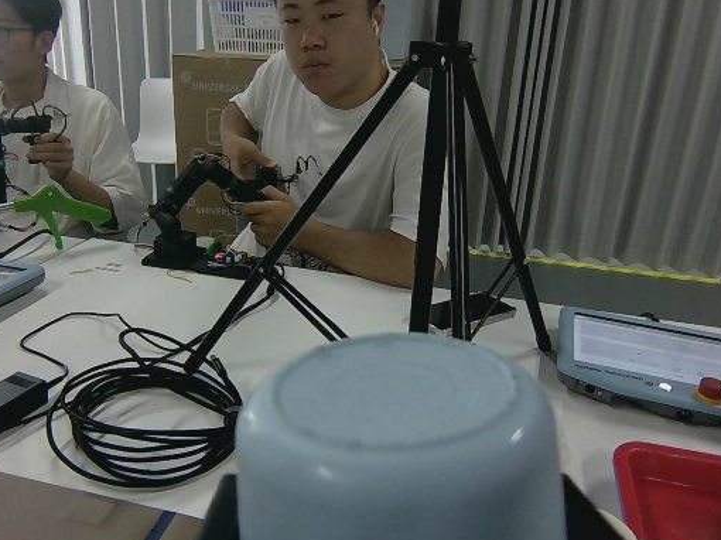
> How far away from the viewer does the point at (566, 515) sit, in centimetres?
It's about 13.2 centimetres away.
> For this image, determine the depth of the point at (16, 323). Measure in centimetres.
Looks like 93.0 centimetres.
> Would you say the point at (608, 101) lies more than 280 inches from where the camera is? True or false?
false
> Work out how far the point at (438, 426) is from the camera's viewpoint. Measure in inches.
Looks like 4.1 inches.
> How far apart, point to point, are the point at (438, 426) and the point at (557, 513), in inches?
I get 1.1 inches.
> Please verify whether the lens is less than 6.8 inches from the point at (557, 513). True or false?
true
